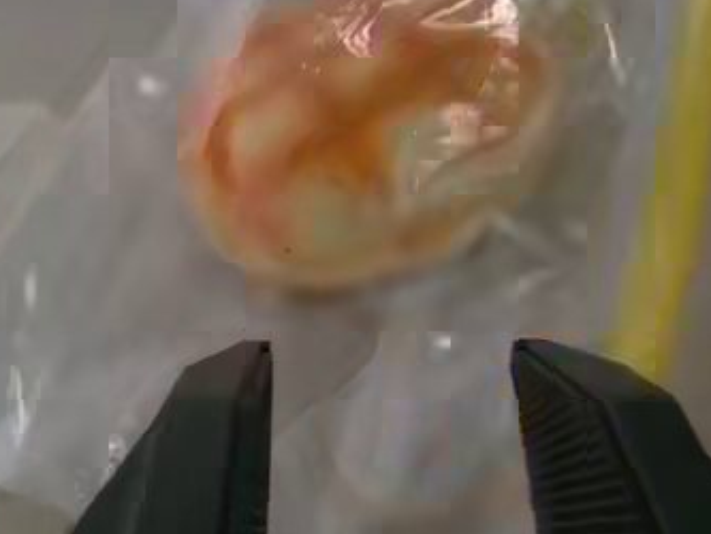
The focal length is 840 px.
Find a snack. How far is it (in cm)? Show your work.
Location: (372, 120)
Edge pixels: (189, 182), (556, 75)
Size in pixels = sqrt((556 - 189)^2 + (182 - 75)^2) = 382 px
Real size ≈ 9.0 cm
Distance = focal length * real size / size in pixels = 840 * 9.0 / 382 = 19.8 cm
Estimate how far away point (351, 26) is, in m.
0.204
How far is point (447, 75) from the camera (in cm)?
18.7
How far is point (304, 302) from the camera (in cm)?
20.1
